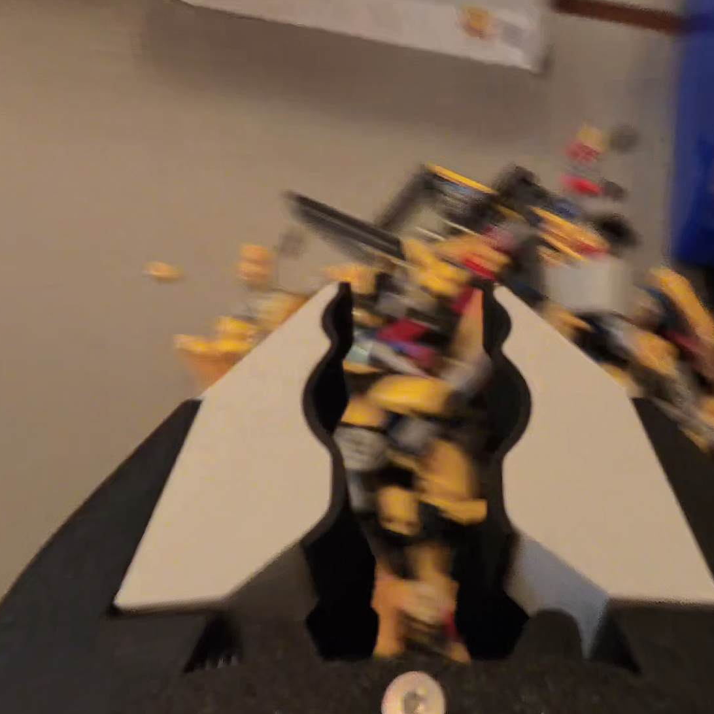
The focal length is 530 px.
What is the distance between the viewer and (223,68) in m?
0.343

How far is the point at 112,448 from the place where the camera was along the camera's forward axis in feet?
0.813

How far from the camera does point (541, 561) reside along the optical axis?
0.066 meters

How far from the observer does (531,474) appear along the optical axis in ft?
0.250

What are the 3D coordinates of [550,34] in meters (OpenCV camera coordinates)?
(0.128, -0.212, 0.325)

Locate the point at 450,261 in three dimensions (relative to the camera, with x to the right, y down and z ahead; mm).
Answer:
(44, -44, 234)

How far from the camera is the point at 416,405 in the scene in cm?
18.5

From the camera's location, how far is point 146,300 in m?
0.278

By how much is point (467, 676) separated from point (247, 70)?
14.42 inches

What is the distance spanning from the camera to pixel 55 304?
0.284 m

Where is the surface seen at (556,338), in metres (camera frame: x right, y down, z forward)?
(0.042, -0.004, 0.105)

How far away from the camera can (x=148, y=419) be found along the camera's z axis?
9.89 inches

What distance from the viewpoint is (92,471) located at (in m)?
0.245
